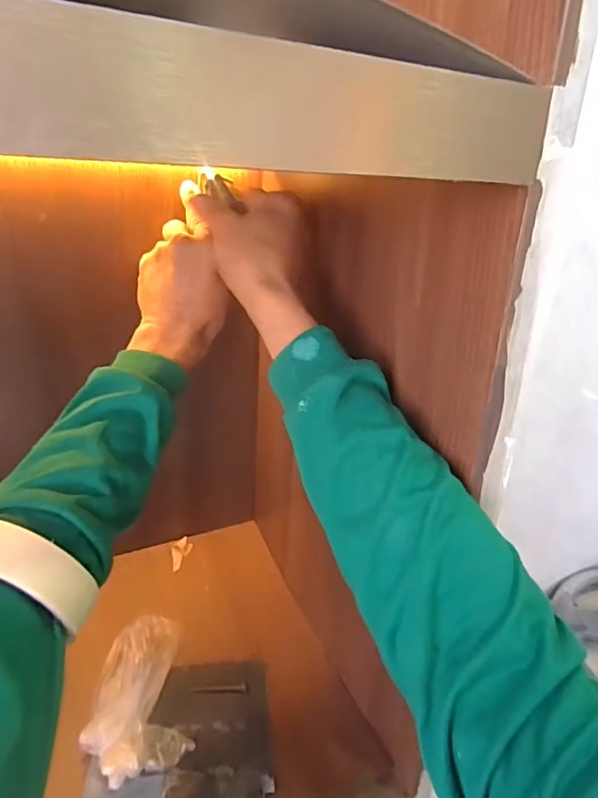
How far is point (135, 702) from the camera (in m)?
0.40
